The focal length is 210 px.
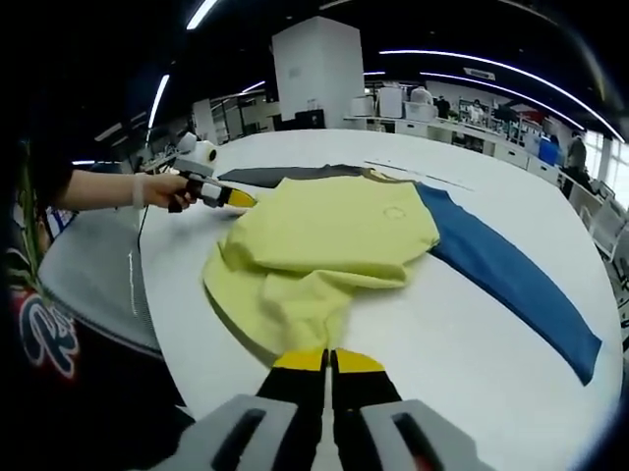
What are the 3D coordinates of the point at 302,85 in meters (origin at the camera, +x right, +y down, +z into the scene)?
(-0.335, -2.359, 2.235)

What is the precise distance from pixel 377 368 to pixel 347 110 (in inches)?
128.16

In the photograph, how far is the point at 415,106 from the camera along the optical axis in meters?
1.699

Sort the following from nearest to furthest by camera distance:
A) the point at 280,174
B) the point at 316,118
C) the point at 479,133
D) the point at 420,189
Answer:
the point at 420,189
the point at 280,174
the point at 479,133
the point at 316,118

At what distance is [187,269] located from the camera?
241mm

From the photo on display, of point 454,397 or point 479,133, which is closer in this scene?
point 454,397

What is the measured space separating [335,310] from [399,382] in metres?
0.080

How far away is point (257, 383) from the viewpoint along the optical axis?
12.9cm

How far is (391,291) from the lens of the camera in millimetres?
187

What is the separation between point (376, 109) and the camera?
2068 mm

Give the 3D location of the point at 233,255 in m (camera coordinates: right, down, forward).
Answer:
(-0.106, 0.004, 0.222)

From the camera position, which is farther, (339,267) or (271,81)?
(271,81)

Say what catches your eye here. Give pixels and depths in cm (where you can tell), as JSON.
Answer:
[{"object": "garment", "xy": [324, 245], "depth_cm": 22.3}, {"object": "blue sleeve", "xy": [511, 280]}, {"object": "counter", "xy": [472, 324], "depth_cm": 14.4}]

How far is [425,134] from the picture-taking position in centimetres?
176.8

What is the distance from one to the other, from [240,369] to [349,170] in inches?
17.13

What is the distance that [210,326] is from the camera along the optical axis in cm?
17.1

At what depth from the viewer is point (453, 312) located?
0.518 feet

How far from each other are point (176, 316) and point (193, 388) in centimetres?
9.2
